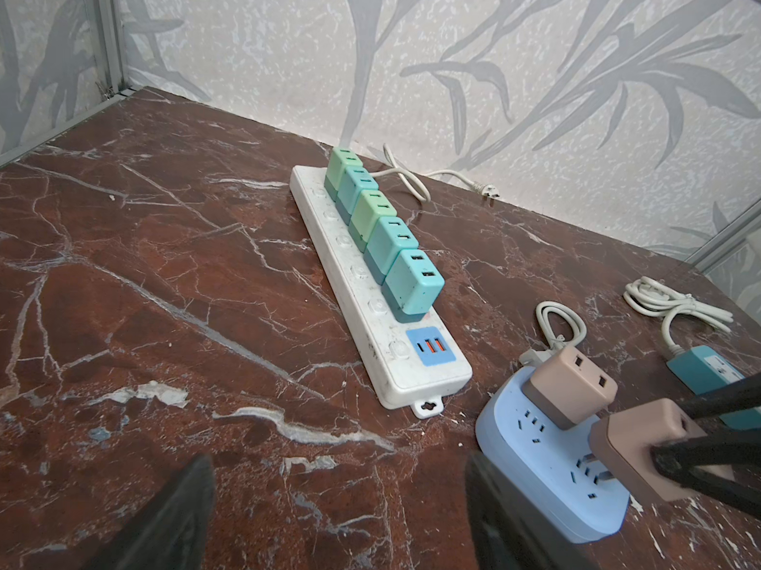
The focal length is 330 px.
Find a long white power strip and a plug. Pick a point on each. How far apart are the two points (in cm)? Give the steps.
Long white power strip: at (412, 376), depth ~ 24.1 cm
Plug: at (570, 388), depth ~ 23.3 cm
Offset in the image plane ~ 11.2 cm
Depth offset = 24.1 - 23.3 = 0.8 cm
Straight-line distance = sqrt(offset in the image plane**2 + depth offset**2) = sqrt(11.2**2 + 0.8**2) = 11.2 cm
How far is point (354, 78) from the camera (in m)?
0.541
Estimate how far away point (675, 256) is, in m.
0.725
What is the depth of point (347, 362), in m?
0.272
